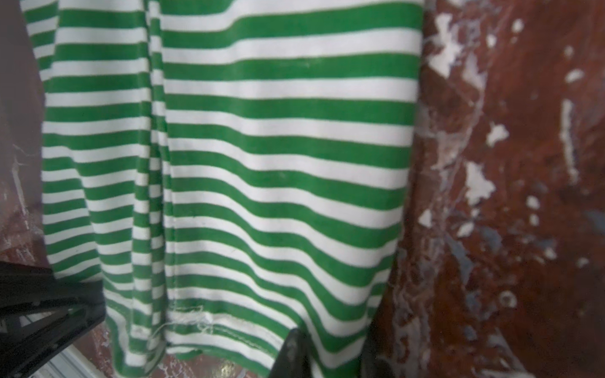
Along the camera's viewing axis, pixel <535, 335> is 6.8 cm out.
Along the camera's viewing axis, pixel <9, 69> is 18.4 cm out.
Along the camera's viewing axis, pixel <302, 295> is 9.0 cm out.
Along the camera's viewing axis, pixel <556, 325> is 6.5 cm out.
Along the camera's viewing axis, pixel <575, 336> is 6.3 cm out.
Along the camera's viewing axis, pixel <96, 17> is 10.3 cm out.
